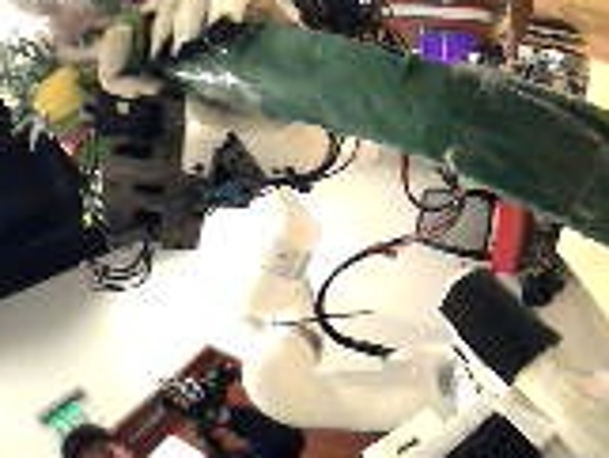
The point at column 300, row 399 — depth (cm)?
Approximately 38.0 centimeters.
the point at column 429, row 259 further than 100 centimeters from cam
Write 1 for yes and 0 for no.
1
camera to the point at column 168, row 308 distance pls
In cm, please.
That's 211.8 centimeters.
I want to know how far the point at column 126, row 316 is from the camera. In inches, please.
77.1 inches.
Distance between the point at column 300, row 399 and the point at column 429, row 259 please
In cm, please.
Somewhere around 204.6 centimeters.
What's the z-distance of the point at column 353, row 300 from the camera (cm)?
About 206.0 centimeters from the camera.
